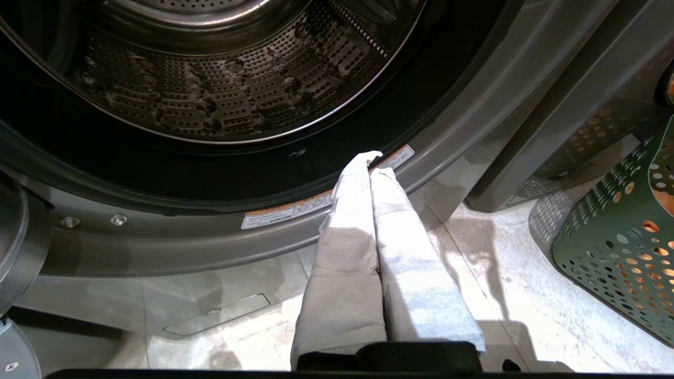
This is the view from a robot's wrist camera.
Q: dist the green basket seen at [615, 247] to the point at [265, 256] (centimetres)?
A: ~58.2 cm
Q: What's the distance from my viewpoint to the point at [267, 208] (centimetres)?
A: ~39.4 cm
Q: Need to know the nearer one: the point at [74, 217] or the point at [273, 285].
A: the point at [74, 217]
